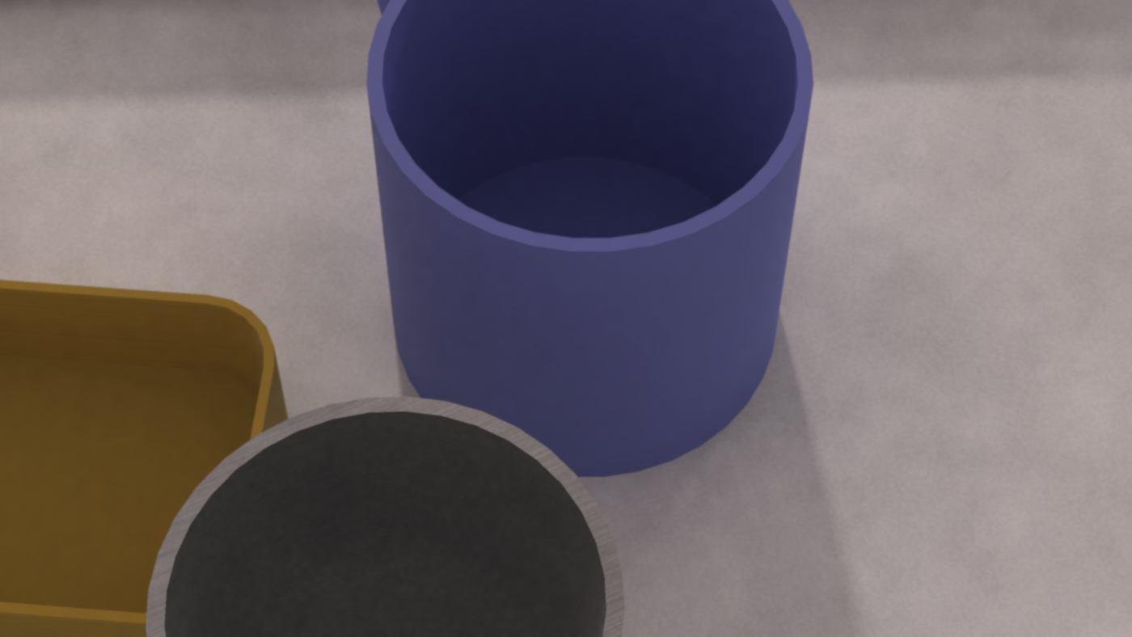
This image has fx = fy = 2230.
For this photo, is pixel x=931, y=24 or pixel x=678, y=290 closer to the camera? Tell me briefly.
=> Pixel x=678, y=290 is closer to the camera.
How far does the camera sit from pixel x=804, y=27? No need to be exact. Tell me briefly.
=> 55 cm or so.
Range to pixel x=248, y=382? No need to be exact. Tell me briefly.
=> About 49 cm from the camera.
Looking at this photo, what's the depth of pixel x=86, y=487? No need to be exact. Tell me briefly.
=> The depth is 47 cm.
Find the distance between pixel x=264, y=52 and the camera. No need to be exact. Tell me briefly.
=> It's roughly 54 cm from the lens.
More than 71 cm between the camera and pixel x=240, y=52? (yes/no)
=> No.
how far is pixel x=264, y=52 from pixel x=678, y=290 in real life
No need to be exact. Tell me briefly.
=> They're about 16 cm apart.
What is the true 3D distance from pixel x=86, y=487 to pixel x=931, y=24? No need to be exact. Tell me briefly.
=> I'd say 23 cm.
